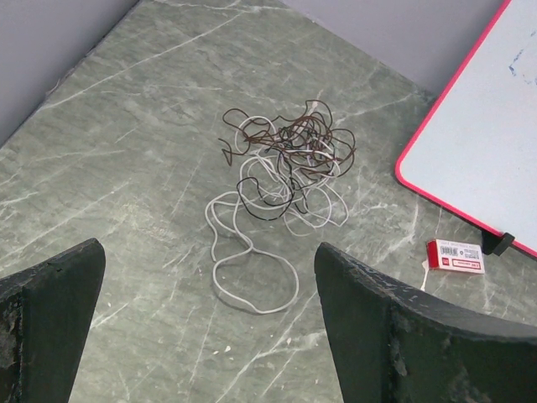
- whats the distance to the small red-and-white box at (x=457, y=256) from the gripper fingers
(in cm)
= 43.2
